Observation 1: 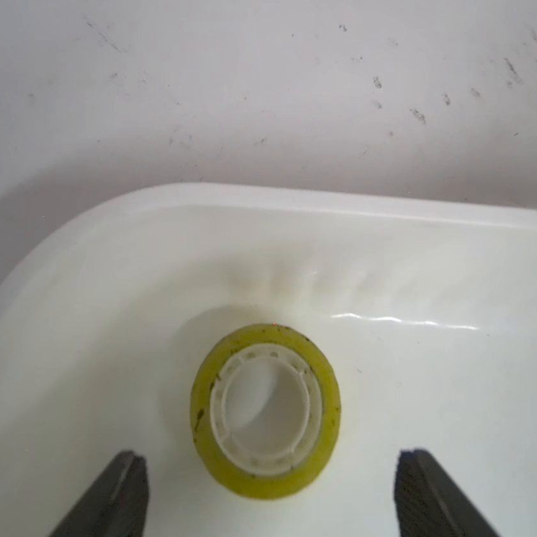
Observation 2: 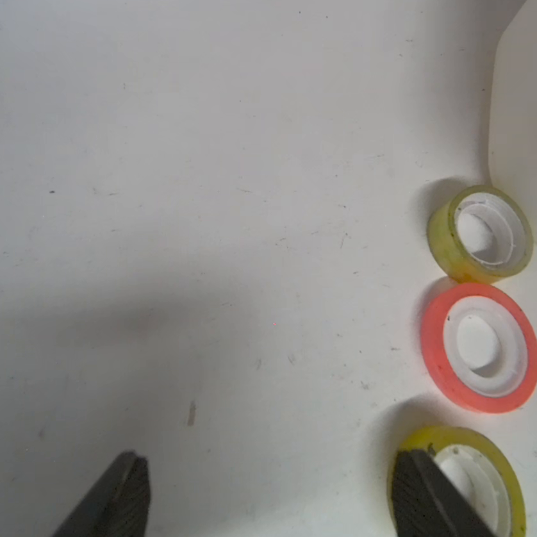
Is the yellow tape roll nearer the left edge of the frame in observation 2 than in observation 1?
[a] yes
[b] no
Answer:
b
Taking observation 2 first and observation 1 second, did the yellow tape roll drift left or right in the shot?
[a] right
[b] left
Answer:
b
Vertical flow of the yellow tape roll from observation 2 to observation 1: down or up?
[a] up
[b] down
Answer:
b
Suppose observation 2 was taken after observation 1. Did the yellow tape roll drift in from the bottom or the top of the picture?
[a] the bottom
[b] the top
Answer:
a
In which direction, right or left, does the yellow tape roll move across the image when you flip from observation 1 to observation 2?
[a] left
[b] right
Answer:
b
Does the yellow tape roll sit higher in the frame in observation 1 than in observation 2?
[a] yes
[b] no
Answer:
b
